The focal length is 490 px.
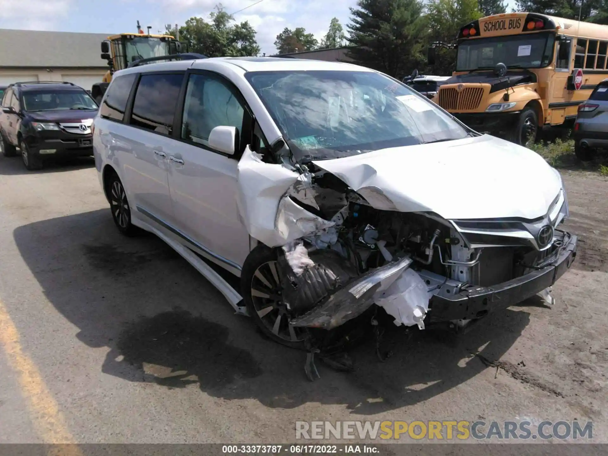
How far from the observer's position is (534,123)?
1115cm

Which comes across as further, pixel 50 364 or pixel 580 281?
pixel 580 281

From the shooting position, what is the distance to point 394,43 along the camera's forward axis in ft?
109

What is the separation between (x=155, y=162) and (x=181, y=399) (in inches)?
99.3

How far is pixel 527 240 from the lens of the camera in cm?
308

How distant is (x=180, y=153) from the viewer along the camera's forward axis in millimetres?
4395

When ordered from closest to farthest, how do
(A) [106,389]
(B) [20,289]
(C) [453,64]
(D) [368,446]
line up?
(D) [368,446] → (A) [106,389] → (B) [20,289] → (C) [453,64]

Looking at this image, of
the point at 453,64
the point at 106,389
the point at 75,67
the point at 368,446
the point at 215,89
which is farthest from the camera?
the point at 75,67

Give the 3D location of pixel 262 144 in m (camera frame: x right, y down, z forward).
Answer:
(-0.30, -0.60, 3.57)

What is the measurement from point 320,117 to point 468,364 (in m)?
2.12

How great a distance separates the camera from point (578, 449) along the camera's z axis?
2709 millimetres

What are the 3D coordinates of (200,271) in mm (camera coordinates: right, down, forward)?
(-932, 393, 4445)

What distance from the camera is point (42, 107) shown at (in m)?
12.0

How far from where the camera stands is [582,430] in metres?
2.84

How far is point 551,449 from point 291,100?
289 centimetres

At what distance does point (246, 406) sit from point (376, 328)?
3.38 feet

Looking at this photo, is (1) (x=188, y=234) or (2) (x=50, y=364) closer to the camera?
(2) (x=50, y=364)

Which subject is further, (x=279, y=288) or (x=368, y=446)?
(x=279, y=288)

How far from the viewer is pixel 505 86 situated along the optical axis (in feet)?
34.8

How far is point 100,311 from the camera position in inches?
172

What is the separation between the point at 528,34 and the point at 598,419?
412 inches

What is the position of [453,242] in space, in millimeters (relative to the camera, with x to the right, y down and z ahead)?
(909, 87, 2988)

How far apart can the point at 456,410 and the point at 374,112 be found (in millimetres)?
2410
